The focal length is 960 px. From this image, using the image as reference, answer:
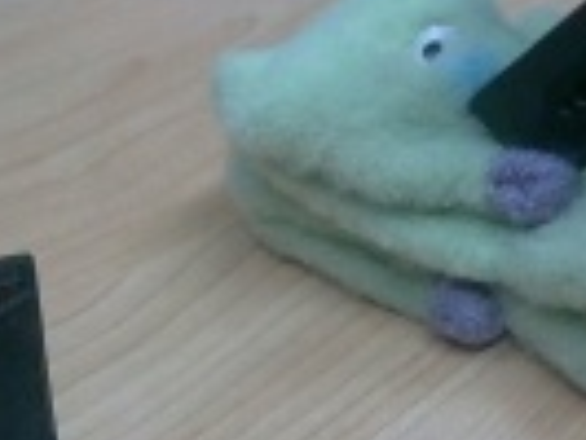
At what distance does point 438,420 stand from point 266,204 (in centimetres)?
6.4

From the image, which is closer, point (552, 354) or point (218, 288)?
point (552, 354)

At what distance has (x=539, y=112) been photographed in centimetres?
16.7

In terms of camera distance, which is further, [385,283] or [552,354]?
[385,283]

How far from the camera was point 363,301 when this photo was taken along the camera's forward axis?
20.1cm

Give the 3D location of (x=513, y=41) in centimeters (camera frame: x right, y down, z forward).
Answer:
(4.6, -3.7, 19.4)

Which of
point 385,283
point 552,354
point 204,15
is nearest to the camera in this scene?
point 552,354

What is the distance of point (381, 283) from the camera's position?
7.73 inches

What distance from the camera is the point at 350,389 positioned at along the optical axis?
0.18 metres

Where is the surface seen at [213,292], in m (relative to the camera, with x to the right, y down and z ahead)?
(-0.016, 0.016, 0.210)

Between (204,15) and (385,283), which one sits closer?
(385,283)

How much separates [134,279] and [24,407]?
0.430 feet

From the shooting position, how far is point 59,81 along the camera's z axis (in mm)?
309

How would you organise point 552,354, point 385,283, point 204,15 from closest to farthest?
point 552,354, point 385,283, point 204,15

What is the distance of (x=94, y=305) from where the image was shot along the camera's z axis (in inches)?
8.34

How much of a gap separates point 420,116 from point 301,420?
62 millimetres

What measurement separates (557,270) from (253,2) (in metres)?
0.21

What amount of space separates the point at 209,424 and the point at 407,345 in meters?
0.04

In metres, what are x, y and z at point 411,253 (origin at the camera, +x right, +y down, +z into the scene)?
(0.023, 0.007, 0.184)

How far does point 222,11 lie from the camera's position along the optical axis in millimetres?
342

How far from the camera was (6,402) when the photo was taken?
85 mm

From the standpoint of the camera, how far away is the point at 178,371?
19.1 cm

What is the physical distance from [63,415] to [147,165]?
0.297 ft
